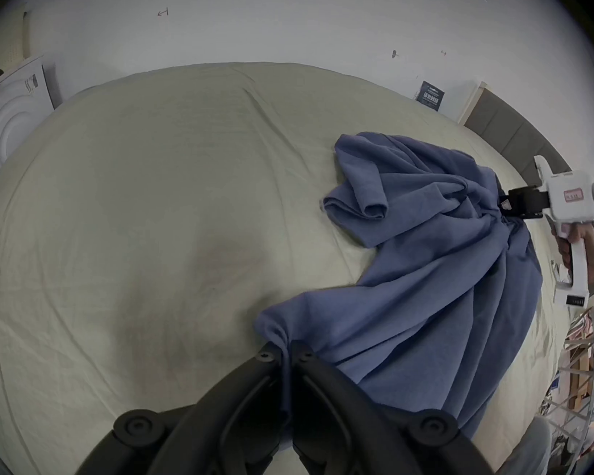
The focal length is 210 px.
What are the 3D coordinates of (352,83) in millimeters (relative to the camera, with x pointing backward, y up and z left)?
(-528, 493, -182)

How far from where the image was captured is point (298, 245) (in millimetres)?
143

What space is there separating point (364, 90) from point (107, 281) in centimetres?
69.7

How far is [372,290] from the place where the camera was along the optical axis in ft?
0.442

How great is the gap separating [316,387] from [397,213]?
146 millimetres

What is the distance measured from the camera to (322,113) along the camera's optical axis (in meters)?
0.287

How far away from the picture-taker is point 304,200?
16.8cm

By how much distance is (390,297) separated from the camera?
0.442ft

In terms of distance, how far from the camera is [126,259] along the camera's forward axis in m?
0.109

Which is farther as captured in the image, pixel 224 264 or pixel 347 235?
pixel 347 235

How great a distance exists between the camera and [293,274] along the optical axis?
130mm

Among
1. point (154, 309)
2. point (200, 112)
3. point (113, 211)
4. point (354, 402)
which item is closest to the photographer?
point (354, 402)

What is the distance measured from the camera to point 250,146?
0.647ft

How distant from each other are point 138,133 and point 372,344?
332 mm

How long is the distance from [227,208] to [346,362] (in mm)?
136

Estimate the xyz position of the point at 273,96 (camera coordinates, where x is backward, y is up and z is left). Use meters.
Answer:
(-0.300, 0.243, 0.036)

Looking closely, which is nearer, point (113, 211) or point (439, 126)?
point (113, 211)

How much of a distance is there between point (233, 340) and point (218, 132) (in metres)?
0.212

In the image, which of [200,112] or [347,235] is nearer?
[347,235]

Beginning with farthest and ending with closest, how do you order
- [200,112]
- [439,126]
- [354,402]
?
[439,126] > [200,112] > [354,402]

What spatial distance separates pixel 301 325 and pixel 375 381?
6.6 centimetres

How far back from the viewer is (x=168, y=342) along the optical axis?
91 mm

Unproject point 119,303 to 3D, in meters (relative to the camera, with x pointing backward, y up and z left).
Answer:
(-0.093, -0.040, 0.112)
